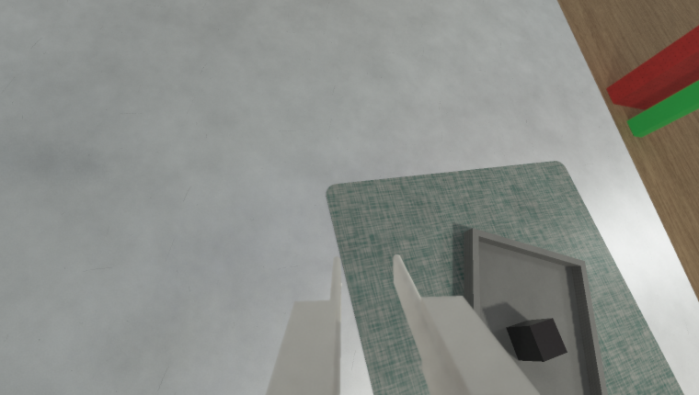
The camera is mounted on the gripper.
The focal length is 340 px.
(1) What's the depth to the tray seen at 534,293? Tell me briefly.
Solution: Its depth is about 40.3 cm.
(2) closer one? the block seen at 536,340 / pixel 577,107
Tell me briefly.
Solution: It's the block seen at 536,340.
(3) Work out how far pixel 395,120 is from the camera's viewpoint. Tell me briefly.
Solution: Roughly 44.6 cm from the viewpoint.
